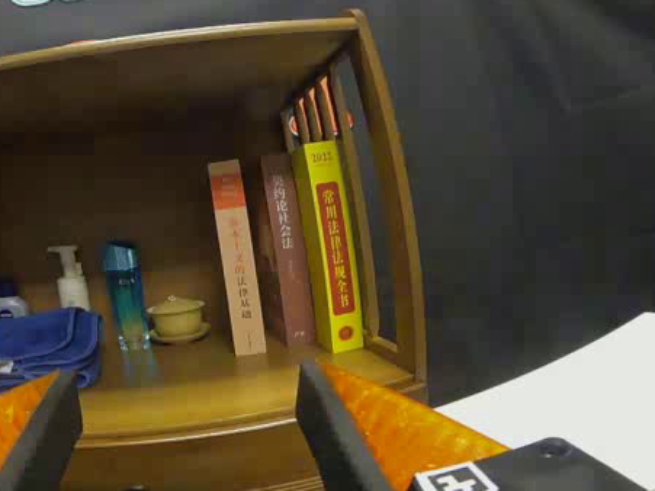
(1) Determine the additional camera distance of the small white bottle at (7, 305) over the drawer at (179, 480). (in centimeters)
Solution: 22.1
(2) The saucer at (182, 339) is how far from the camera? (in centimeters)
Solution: 64.8
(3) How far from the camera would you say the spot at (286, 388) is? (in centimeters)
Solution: 46.6
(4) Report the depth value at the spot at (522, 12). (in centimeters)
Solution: 120.6
